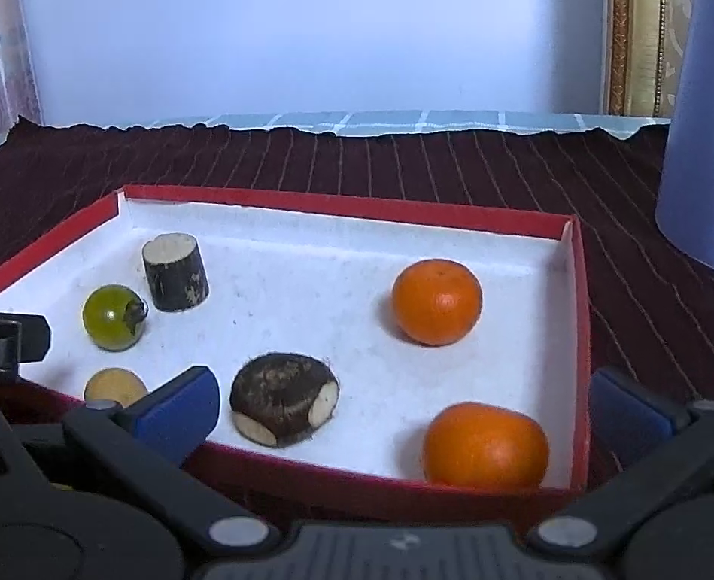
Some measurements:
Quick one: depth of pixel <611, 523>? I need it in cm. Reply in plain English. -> Pixel <611, 523> sits 5.8 cm from the camera.
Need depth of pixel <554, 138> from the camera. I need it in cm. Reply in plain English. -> Pixel <554, 138> sits 48.6 cm from the camera.
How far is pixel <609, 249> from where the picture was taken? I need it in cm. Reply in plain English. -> Pixel <609, 249> sits 31.9 cm from the camera.
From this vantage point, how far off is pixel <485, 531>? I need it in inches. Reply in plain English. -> Pixel <485, 531> lies at roughly 2.3 in from the camera.
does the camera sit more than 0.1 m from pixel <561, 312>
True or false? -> true
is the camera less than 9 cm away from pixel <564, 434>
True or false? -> false
